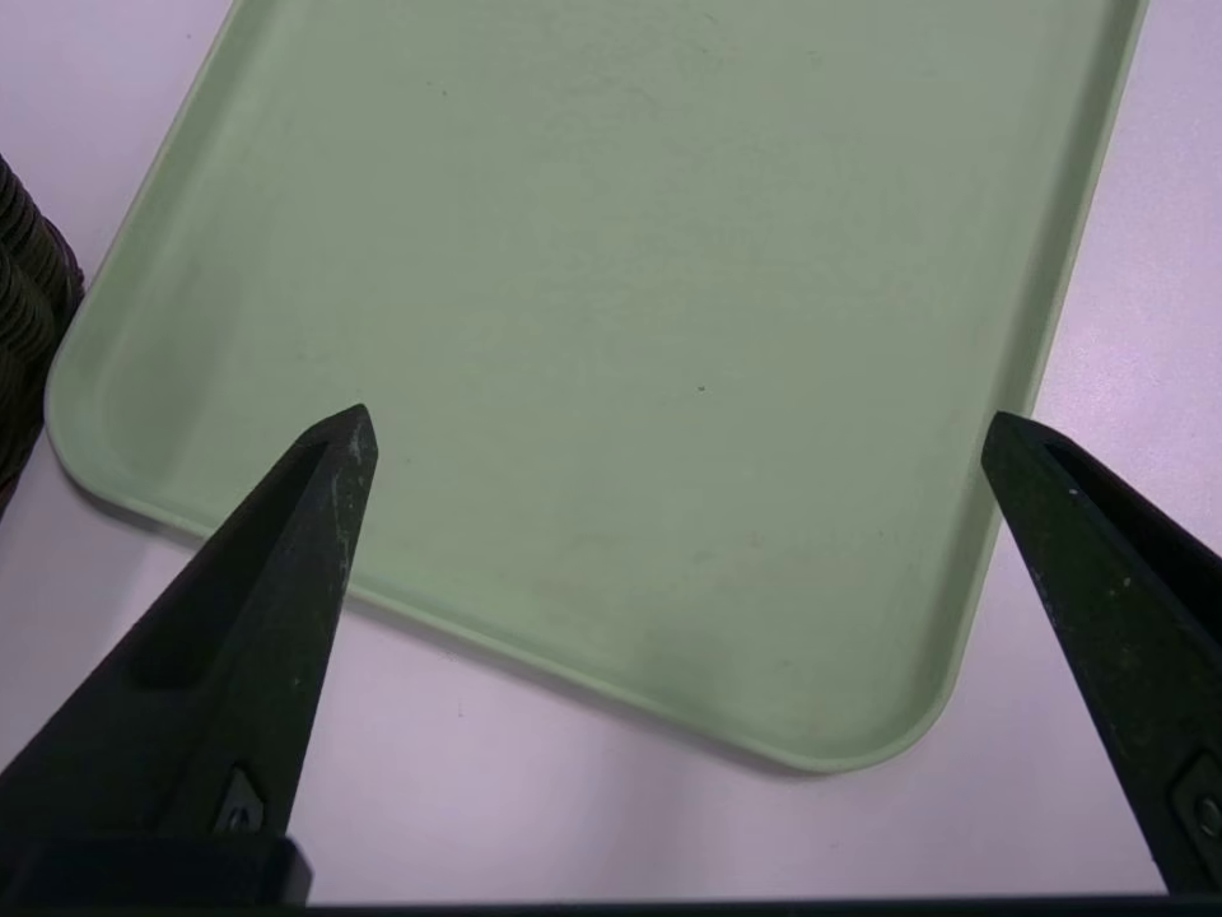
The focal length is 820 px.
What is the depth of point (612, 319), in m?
0.245
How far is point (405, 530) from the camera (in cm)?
23.7
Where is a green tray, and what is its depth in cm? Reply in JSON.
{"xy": [634, 254], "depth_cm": 24.8}
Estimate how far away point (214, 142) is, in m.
0.265
